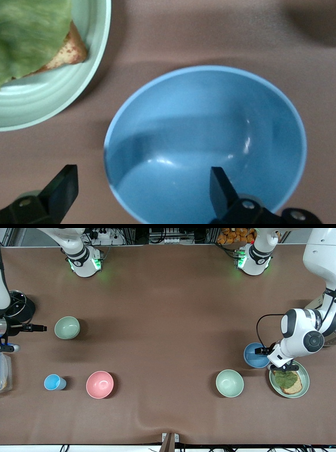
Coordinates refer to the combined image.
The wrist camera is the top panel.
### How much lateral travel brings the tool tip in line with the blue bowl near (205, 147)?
right: 5.3 cm

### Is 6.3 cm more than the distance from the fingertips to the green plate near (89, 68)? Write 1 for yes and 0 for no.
0

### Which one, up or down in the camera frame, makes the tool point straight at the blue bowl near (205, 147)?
up

